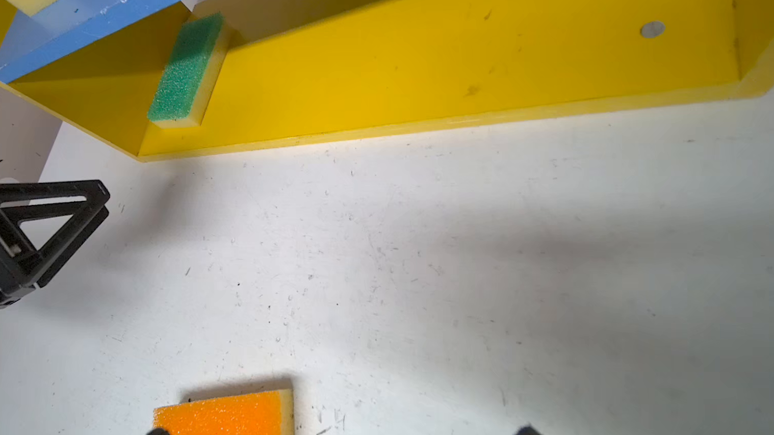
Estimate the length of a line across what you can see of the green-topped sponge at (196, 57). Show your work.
Actual span ≈ 12.1 cm
Endpoints: (170, 127), (213, 15)
Span in pixels = sqrt((213 - 170)^2 + (127 - 15)^2) = 120 px
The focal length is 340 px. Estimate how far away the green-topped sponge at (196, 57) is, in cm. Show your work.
Distance from the camera = focal length * actual span / span in pixels = 340 * 12.1 / 120 = 34.3 cm
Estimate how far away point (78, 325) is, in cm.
38.3
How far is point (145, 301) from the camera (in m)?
0.34
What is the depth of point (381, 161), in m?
0.25
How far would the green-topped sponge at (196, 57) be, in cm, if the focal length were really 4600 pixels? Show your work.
Distance from the camera = focal length * actual span / span in pixels = 4600 * 12.1 / 120 = 463.8 cm
